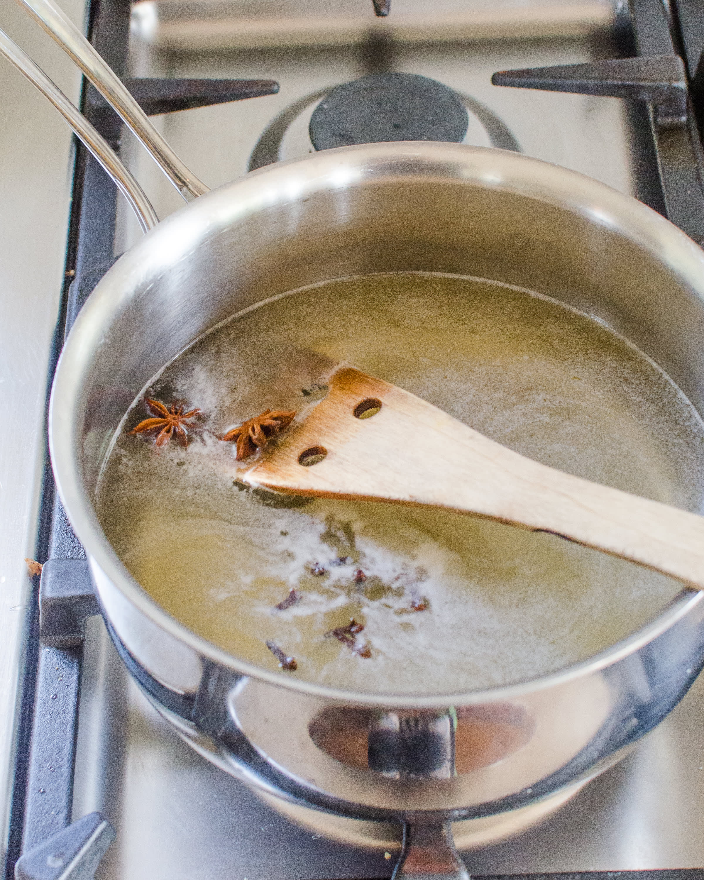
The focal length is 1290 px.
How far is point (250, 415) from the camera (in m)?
0.508
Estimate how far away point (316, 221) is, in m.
0.511
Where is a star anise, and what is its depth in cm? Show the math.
Location: (259, 431)
Edge pixels: (237, 444), (294, 411)
Size in the image = sqrt((294 - 237)^2 + (444 - 411)^2) = 66 px
Physical size: about 2.5 cm
Distance = focal length * physical size / size in the image = 1290 * 2.5 / 66 = 48.9 cm
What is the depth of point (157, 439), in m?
0.500
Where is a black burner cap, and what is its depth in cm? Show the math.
Location: (388, 112)
Edge pixels: (311, 119), (465, 108)
Size in the image = sqrt((465 - 311)^2 + (119 - 108)^2) = 154 px
Physical size: about 6.9 cm
Distance = focal length * physical size / size in the image = 1290 * 6.9 / 154 = 57.8 cm
